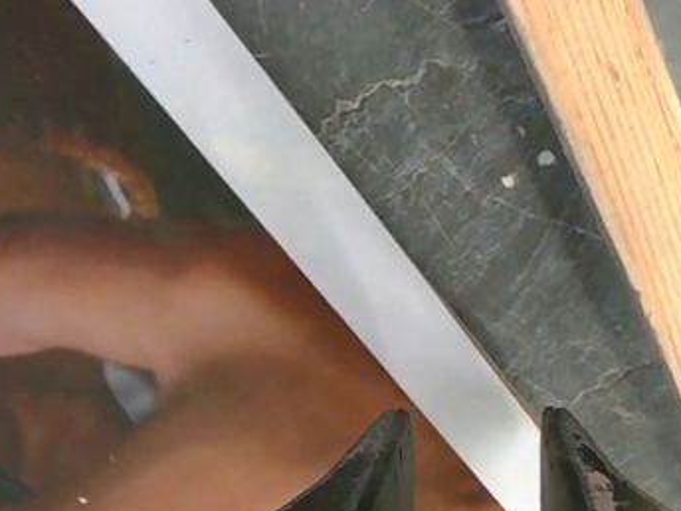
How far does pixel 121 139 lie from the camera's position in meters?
0.144

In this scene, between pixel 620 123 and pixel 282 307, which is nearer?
pixel 620 123

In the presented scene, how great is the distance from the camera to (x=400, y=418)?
0.135 meters

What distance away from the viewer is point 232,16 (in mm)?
139

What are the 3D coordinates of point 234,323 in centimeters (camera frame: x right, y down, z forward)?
(-1.8, 1.2, 15.5)

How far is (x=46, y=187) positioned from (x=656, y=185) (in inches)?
3.80

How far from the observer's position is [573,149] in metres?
0.123

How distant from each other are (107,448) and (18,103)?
0.210ft

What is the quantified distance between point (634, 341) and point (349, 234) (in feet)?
0.190

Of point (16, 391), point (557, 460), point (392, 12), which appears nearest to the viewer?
point (557, 460)

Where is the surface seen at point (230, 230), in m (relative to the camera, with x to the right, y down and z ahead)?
(-0.018, -0.004, 0.148)

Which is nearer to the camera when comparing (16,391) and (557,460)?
(557,460)

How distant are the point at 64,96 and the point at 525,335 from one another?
8.7cm

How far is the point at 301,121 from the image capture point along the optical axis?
0.140 meters

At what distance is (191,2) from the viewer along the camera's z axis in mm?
135

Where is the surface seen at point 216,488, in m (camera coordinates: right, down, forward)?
(-0.023, 0.045, 0.168)

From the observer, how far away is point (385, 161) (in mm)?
146

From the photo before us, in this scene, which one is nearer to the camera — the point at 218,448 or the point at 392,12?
the point at 392,12

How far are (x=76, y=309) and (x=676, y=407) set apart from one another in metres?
0.113

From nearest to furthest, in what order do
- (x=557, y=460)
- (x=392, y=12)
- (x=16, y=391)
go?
(x=557, y=460)
(x=392, y=12)
(x=16, y=391)

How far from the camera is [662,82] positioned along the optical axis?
0.396ft

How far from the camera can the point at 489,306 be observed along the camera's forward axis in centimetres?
15.5

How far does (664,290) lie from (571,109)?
0.109 feet
